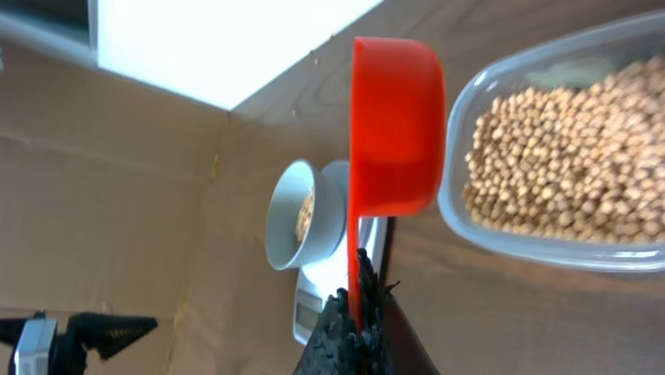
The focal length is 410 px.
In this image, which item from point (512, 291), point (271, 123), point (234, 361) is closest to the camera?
point (512, 291)

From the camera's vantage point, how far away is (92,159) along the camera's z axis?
3.447 ft

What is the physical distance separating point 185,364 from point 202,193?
0.45 meters

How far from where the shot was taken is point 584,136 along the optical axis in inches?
8.63

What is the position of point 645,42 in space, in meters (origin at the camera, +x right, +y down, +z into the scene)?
(0.151, -0.070, 0.186)

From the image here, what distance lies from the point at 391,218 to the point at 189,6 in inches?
20.40

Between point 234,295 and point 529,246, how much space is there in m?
0.67

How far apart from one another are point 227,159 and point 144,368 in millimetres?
592

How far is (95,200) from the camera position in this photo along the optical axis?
3.453 ft

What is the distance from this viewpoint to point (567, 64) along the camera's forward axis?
0.721 ft

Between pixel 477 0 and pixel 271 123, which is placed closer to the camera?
pixel 477 0

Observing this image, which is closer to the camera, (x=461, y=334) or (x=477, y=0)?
(x=461, y=334)

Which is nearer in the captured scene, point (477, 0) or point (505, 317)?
point (505, 317)

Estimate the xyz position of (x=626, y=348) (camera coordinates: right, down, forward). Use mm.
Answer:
(164, 89, 218)

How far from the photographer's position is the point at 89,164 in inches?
41.30

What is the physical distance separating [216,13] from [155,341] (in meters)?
0.86

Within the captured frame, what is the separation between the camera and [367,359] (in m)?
0.07

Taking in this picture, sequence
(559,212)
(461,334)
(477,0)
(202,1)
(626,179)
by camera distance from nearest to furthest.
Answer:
(626,179) < (559,212) < (461,334) < (477,0) < (202,1)

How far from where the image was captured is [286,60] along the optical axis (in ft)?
2.63

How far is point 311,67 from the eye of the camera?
2.385 feet

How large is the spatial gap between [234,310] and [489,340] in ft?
1.87

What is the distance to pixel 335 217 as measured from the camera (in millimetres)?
419

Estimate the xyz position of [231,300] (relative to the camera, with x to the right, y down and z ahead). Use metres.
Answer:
(-0.196, 0.219, 0.800)
